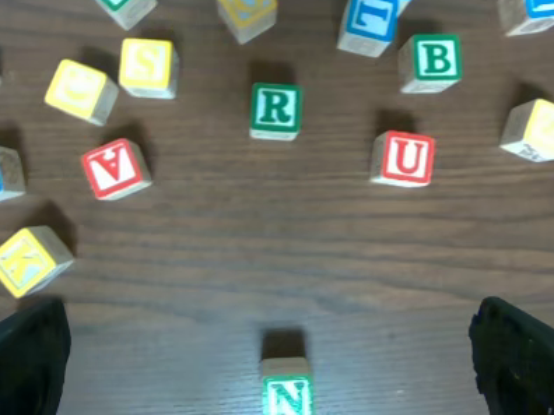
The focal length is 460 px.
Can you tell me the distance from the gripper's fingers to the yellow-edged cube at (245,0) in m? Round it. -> Approx. 0.23 m.
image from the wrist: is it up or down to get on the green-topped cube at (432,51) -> Up.
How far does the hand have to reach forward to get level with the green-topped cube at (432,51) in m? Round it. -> Approx. 0.22 m.
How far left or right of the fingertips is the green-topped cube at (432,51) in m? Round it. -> Right 0.10 m.
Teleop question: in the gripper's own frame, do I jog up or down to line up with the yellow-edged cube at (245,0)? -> Up.
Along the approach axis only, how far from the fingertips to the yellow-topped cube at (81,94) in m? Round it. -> Approx. 0.19 m.
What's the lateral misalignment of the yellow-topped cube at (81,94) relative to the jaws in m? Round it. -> Left 0.11 m.
